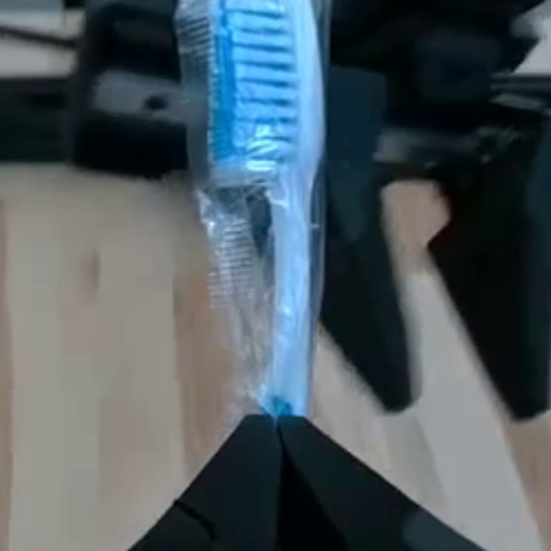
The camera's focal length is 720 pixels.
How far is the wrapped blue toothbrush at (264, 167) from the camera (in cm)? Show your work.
Physical span ~ 2.2 cm
Edges: (190, 164), (319, 170)
Apparent span = sqrt((319 - 190)**2 + (170 - 164)**2) = 129 px
Distance from the camera = focal length * physical span / apparent span = 720 * 2.2 / 129 = 12.3 cm
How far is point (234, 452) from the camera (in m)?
0.09
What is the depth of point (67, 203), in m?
0.47
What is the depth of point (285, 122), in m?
0.12
